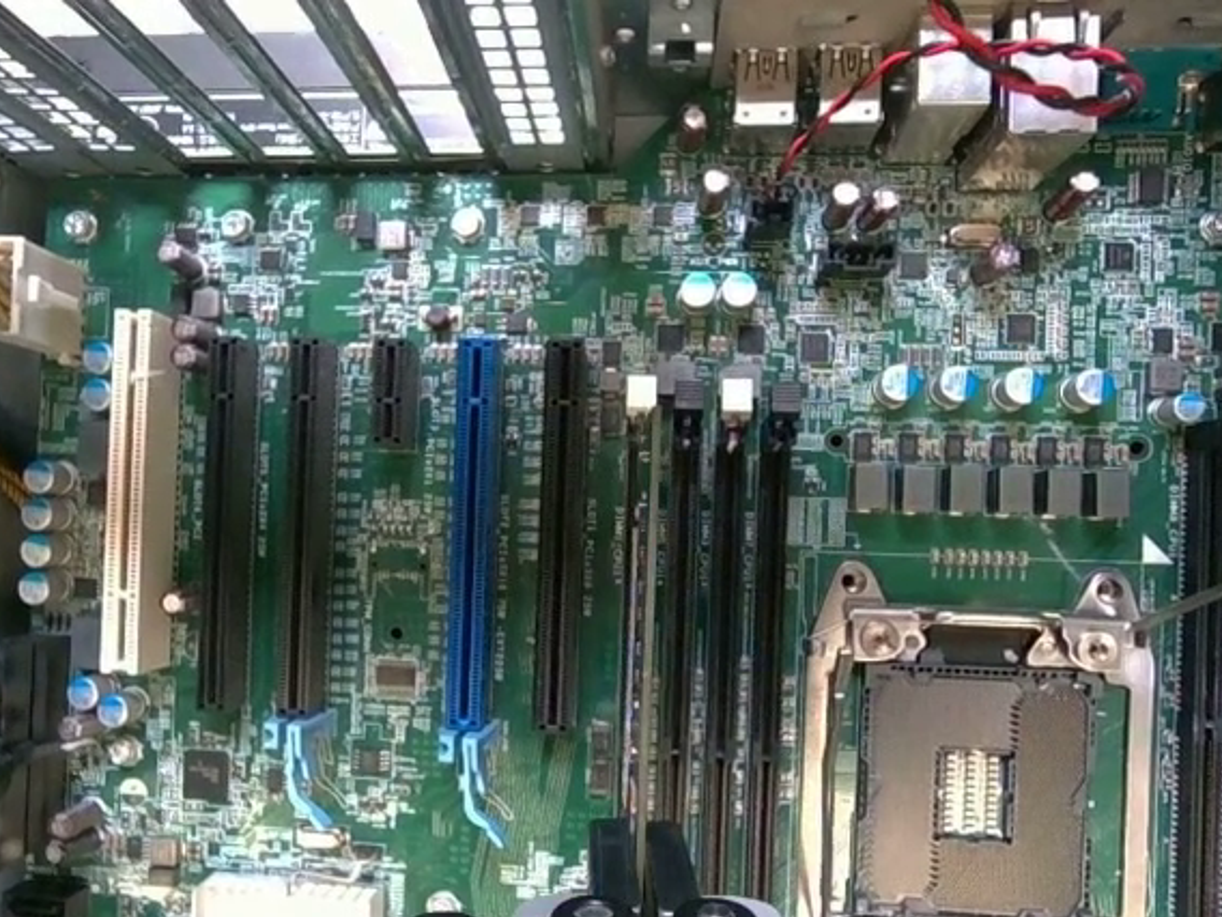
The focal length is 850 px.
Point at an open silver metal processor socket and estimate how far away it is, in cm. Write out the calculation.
Location: (977, 752)
Endpoints: (799, 781), (1154, 791)
Apparent size = sqrt((1154 - 799)**2 + (791 - 781)**2) = 355 px
Physical size ~ 7.9 cm
Distance from the camera = focal length * physical size / apparent size = 850 * 7.9 / 355 = 18.9 cm
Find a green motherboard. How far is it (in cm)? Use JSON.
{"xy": [377, 259], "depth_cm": 20.8}
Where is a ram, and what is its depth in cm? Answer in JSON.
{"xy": [642, 644], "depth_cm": 19.8}
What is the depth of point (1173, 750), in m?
0.188
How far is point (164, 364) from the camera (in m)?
0.201
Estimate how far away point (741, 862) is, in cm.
19.5
